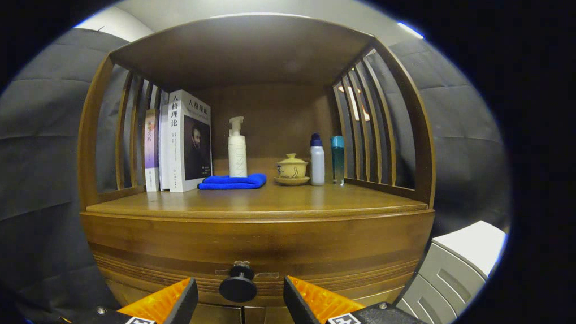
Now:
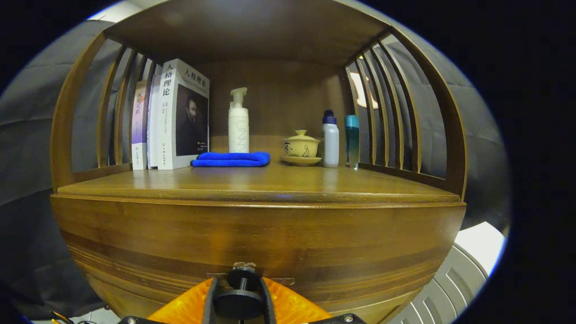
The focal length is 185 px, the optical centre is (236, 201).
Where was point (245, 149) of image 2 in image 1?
[243, 173]
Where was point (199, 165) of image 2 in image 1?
[205, 188]
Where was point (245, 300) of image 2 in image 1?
[243, 283]
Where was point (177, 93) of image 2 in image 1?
[183, 124]
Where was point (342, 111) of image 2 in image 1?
[329, 130]
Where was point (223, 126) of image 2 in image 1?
[224, 151]
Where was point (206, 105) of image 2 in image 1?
[208, 131]
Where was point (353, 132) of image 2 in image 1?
[338, 151]
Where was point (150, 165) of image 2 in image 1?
[162, 187]
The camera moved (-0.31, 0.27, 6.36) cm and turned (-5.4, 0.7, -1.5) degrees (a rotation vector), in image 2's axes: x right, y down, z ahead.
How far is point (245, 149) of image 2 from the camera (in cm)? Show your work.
Match in image 1: (243, 173)
Lens distortion: too large to triangulate
Depth ≈ 36.5 cm
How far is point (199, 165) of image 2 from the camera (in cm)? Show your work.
Match in image 1: (205, 188)
Lens distortion: too large to triangulate
Depth ≈ 33.1 cm
